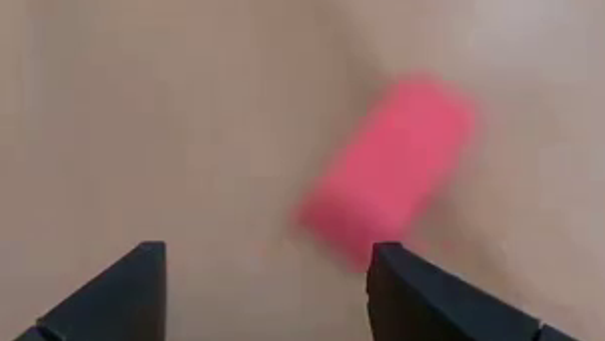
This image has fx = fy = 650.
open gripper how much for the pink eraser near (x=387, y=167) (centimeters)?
2.1 centimetres
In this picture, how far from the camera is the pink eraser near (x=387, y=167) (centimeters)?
13.8 centimetres
